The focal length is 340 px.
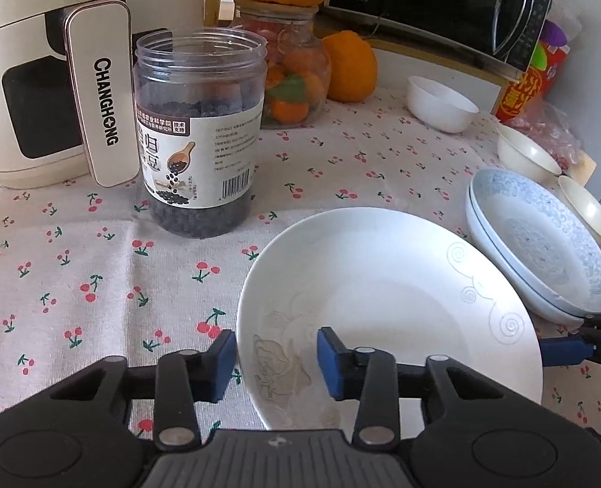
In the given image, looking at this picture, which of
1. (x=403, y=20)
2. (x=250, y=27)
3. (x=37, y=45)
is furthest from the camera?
(x=403, y=20)

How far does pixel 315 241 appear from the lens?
0.199 metres

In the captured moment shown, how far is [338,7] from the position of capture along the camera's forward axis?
0.381 metres

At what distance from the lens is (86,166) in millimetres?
228

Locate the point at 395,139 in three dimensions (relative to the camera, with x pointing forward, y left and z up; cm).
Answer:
(37.7, -11.4, 12.3)

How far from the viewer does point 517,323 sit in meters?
0.178

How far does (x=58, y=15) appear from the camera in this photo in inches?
5.22

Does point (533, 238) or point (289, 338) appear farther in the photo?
point (533, 238)

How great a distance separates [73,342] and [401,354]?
0.593 feet

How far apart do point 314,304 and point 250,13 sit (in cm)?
26.4

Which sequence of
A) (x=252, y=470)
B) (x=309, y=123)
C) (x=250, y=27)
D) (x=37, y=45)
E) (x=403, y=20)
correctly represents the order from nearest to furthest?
1. (x=252, y=470)
2. (x=37, y=45)
3. (x=250, y=27)
4. (x=309, y=123)
5. (x=403, y=20)

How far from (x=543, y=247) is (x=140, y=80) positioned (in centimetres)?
34.7

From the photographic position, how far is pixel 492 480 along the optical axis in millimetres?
40

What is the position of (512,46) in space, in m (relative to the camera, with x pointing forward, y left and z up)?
(0.465, -0.406, 0.373)

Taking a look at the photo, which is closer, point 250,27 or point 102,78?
point 102,78

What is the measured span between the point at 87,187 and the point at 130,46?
128mm

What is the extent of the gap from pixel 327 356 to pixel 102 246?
15.9cm

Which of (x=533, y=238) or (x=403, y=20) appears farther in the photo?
(x=403, y=20)

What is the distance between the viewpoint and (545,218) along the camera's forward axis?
0.296m

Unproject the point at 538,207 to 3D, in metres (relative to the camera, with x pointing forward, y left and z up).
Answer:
(0.302, -0.260, 0.042)

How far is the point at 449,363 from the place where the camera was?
0.302 feet

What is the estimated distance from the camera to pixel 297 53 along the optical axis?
0.305 meters

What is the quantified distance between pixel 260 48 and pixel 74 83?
0.100 meters
